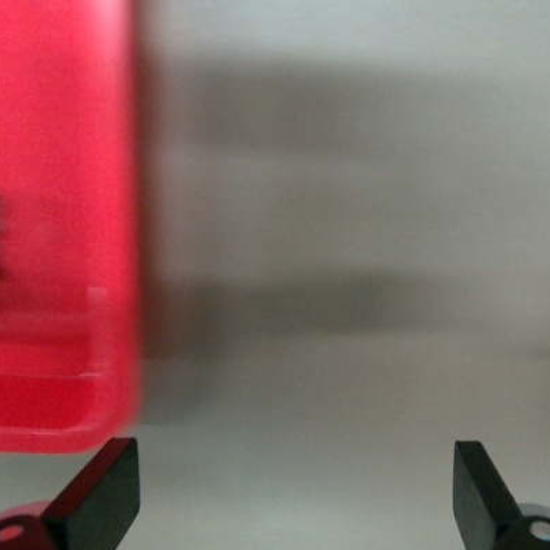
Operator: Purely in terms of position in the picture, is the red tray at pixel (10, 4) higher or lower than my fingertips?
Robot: Higher.
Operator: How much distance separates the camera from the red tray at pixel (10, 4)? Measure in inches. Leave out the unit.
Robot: 8.2
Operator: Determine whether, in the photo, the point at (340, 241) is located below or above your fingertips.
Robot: Above.
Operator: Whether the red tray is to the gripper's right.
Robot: No.
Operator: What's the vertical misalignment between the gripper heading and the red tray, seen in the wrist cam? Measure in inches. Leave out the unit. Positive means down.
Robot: -6.0
